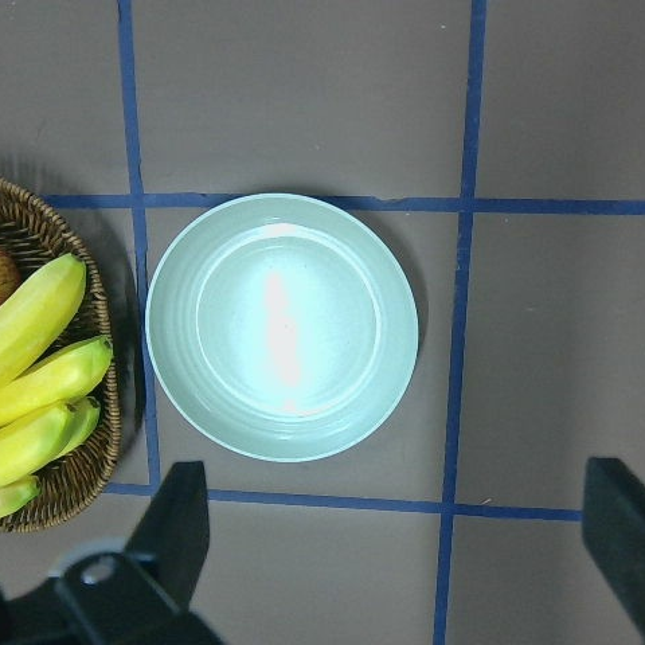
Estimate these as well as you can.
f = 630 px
By how much, and which way, is the basket seen at column 38, row 223 off to the side of the gripper (cm)? Format: JSON Count right as positive.
=> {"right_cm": -24.1}
The basket seen at column 38, row 223: does the gripper go up or down in its camera picture to point straight at it? Format: JSON
=> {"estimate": "up"}
What's the approach distance from the fingertips to the basket seen at column 38, row 223 (cm)? Format: JSON
=> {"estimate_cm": 30.1}
